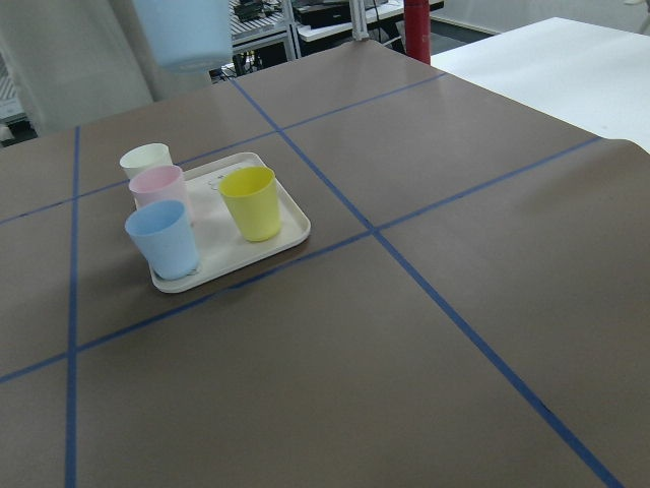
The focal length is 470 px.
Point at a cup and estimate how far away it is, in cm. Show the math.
Location: (249, 192)
Opposite edges: (245, 168), (254, 241)
Span in the image = sqrt((254 - 245)**2 + (241 - 168)**2) = 74 px
True span ~ 10.1 cm
Depth = focal length * true span / span in the image = 470 * 10.1 / 74 = 64.1 cm
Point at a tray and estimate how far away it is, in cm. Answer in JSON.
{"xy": [224, 251], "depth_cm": 64.9}
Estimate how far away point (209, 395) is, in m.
0.467
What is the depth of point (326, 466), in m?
0.392
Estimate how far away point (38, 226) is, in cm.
79.5
